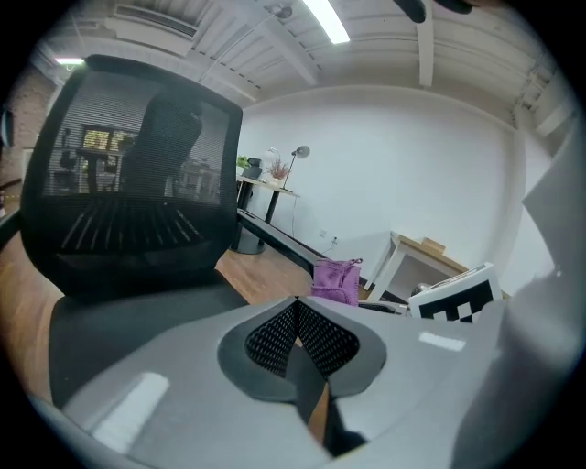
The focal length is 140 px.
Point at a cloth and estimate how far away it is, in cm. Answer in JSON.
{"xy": [337, 279], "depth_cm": 18.1}
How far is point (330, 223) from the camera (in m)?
1.805
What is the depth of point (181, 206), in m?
0.253
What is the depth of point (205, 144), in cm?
27.5
